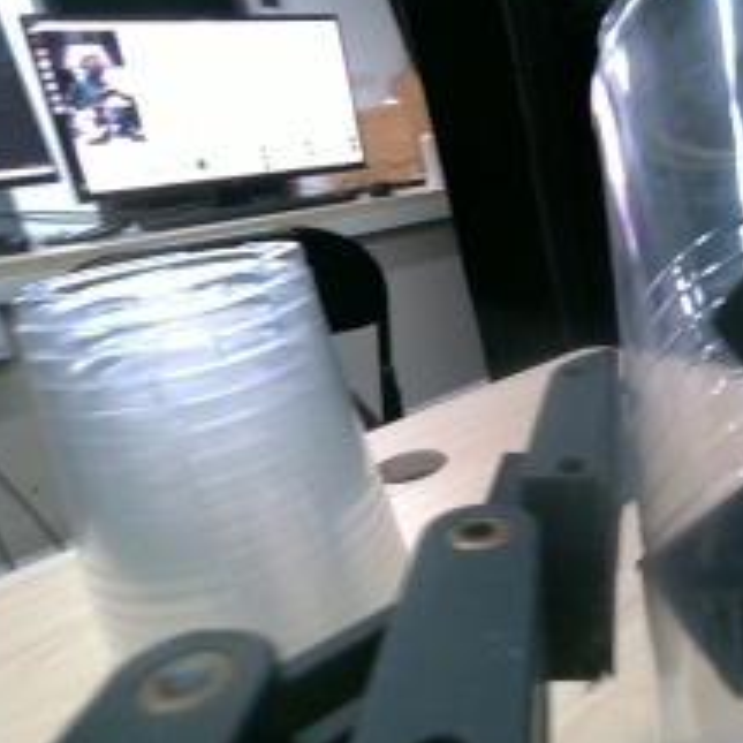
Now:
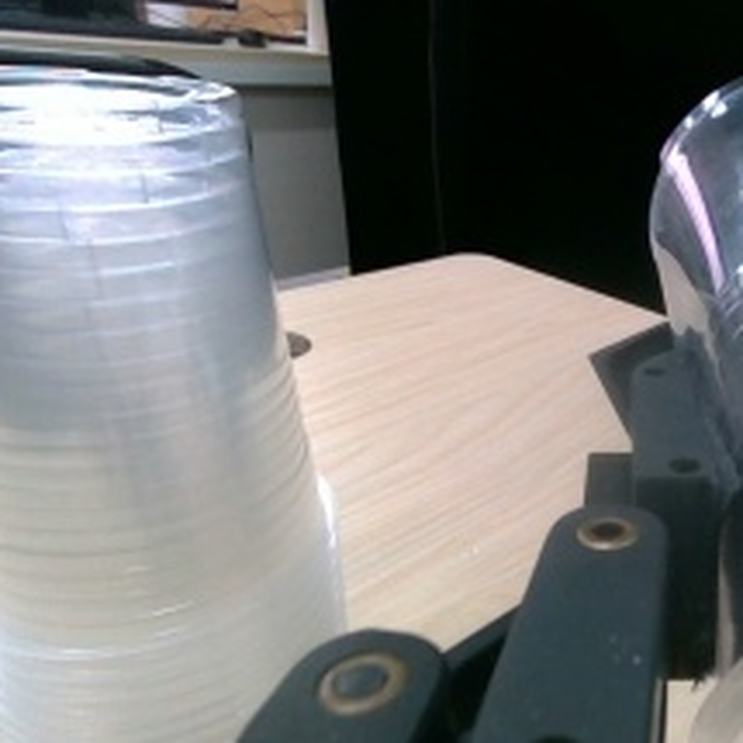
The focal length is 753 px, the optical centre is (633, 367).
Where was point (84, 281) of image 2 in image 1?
[183, 439]
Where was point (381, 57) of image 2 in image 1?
[490, 181]
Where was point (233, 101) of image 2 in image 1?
[297, 253]
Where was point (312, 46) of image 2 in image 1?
[431, 185]
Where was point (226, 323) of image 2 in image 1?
[313, 456]
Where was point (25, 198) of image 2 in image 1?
[133, 374]
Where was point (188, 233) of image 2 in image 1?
[265, 380]
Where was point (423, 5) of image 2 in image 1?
[519, 127]
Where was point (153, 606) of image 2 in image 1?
hidden
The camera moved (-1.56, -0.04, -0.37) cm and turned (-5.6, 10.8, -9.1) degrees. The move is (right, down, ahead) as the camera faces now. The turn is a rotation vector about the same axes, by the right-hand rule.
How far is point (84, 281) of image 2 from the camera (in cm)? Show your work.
Same point in image 1: (183, 439)
Lens distortion: small
Without the rotation = (183, 439) rotated by (5.6, -10.8, 9.1) degrees = (-37, 275)
Disparity in x = -37 - 84 = -121 px
Pixels from centre = -37 - 633 = -670 px
Depth = (focal length * move right - pixels from centre * move ahead) / disparity = (753 * (-1.56) - (-670) * (-0.37)) / (-121) = (-1174.68 - 247.9) / (-121) = -1422.58 / (-121) = 11.8 cm
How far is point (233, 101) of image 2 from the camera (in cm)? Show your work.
Same point in image 1: (297, 253)
Lens distortion: small
Without the rotation = (297, 253) rotated by (5.6, -10.8, 9.1) degrees = (131, 87)
Disparity in x = 131 - 233 = -102 px
Pixels from centre = 131 - 633 = -502 px
Depth = (focal length * move right - pixels from centre * move ahead) / disparity = (753 * (-1.56) - (-502) * (-0.37)) / (-102) = (-1174.68 - 185.74) / (-102) = -1360.42 / (-102) = 13.3 cm
